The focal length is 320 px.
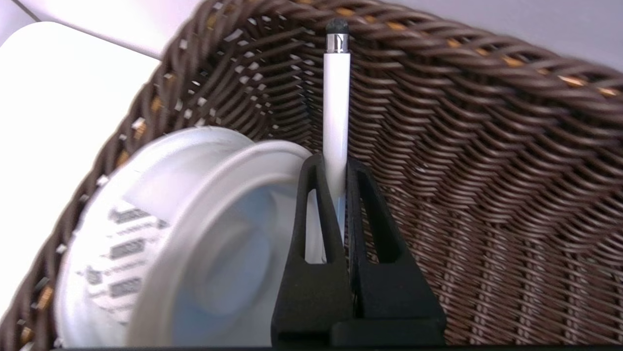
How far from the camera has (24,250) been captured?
20.5cm

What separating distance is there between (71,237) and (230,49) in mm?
86

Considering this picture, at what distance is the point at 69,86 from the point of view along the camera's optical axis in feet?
0.808

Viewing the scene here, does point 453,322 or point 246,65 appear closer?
point 246,65

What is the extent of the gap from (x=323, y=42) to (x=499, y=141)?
83mm

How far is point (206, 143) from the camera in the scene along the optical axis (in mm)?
108

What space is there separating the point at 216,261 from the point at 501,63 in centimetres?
11.8

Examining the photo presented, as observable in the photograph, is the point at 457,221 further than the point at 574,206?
Yes

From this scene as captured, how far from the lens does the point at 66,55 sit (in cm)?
25.6

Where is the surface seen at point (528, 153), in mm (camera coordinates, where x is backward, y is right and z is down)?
(-131, 90, -9)

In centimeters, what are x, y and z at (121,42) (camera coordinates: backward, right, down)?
(-24.6, -14.9, -10.4)

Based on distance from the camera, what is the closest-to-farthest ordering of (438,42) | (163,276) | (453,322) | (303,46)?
(163,276) < (438,42) < (303,46) < (453,322)

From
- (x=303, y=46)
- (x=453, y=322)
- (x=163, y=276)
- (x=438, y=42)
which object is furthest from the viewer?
(x=453, y=322)

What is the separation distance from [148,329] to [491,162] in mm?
146

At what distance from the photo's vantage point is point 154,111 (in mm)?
110

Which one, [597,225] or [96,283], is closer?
[96,283]

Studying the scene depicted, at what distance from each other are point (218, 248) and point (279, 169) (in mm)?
35

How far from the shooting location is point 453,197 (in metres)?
0.180

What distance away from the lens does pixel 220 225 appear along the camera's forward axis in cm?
10.8

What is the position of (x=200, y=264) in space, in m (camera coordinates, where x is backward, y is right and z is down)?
(-0.104, -0.037, 0.029)

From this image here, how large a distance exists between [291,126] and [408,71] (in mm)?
73

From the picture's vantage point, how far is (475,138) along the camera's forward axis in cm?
13.7

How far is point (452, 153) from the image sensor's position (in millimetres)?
151
